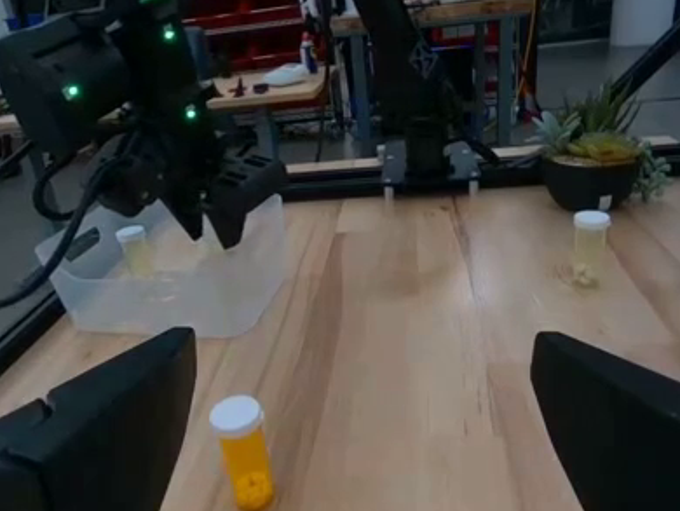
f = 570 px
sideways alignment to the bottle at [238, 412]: left 0.06 m
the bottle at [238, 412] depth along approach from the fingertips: 0.15 m
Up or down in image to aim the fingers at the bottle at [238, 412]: down
